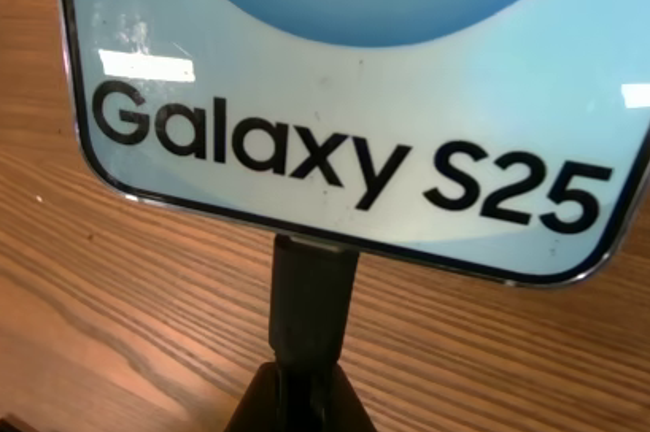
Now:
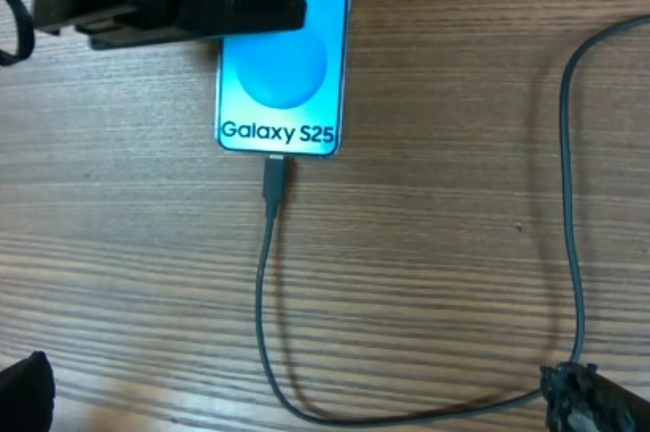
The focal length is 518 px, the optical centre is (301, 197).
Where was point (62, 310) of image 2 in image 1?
[235, 297]
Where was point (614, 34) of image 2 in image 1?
out of view
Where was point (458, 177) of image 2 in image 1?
out of view
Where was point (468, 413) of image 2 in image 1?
out of view
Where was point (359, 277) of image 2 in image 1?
[584, 354]
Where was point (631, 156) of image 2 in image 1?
out of view
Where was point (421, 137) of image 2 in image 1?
out of view
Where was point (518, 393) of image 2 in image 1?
out of view
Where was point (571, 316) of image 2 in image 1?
out of view
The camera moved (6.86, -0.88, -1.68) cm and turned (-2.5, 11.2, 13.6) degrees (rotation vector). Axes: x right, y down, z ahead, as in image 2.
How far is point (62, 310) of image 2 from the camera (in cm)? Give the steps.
Same point in image 1: (235, 297)
Lens distortion: small
With the camera's turn undone = (235, 297) rotated by (2.5, -11.2, -13.6) degrees = (154, 303)
Parallax in x = 154 - 62 = 92 px
Pixels from centre = 154 - 301 = -147 px
Depth = (focal length · move right - pixels from centre · move ahead) / parallax = (518 · 6.86 - (-147) · (-1.68)) / 92 = (3553.48 - 246.96) / 92 = 3306.52 / 92 = 35.9 cm
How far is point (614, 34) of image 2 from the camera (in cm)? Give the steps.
Same point in image 1: out of view, so can't triangulate
Depth by eye ≈ 25.4 cm
